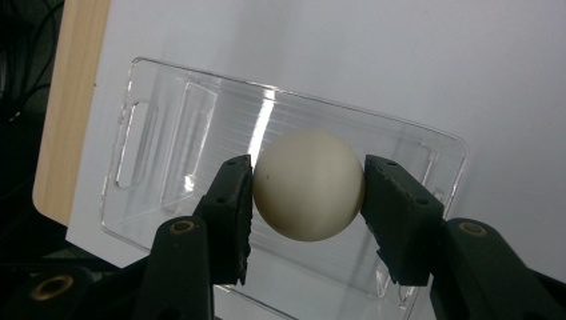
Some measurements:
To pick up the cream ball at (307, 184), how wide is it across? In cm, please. 3.7 cm
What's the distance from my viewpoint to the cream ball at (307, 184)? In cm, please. 9.2 cm
